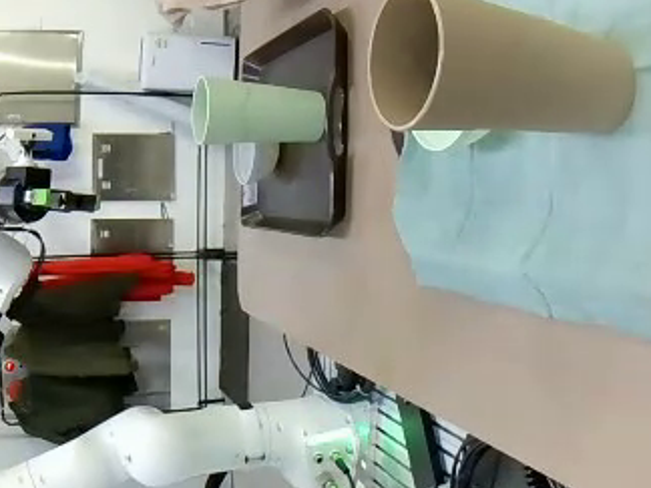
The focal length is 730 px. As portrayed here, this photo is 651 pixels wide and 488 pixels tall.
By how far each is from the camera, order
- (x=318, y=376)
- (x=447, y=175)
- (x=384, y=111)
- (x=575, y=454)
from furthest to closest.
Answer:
(x=318, y=376) → (x=447, y=175) → (x=575, y=454) → (x=384, y=111)

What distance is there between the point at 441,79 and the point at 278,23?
0.759 metres

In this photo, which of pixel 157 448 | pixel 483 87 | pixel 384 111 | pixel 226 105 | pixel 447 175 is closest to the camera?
pixel 483 87

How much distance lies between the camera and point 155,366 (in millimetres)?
4551

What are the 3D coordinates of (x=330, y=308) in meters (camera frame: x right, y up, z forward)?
(0.007, -0.081, 0.925)

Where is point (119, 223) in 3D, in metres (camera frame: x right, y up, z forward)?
(-1.247, 0.135, 4.313)

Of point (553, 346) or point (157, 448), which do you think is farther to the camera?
point (157, 448)

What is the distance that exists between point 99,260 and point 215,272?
2.564 ft

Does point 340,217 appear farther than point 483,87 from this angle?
Yes

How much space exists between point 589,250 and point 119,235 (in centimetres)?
410.7

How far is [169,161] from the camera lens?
4376 mm

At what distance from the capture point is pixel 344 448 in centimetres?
114.5

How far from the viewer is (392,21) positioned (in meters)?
0.435

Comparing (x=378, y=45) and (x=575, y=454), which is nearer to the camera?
(x=378, y=45)

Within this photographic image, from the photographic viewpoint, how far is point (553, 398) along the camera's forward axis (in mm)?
531

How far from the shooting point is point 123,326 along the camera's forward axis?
4.438 metres

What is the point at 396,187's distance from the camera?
0.699 metres

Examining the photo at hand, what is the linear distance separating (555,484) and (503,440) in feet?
0.531

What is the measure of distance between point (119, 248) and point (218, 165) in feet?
2.616

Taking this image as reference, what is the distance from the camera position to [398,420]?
1.058 m

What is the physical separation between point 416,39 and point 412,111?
4.8 centimetres

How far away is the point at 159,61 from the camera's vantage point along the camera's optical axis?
13.941ft

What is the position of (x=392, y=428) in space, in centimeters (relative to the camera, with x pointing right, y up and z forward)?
(10.3, -27.6, 106.7)
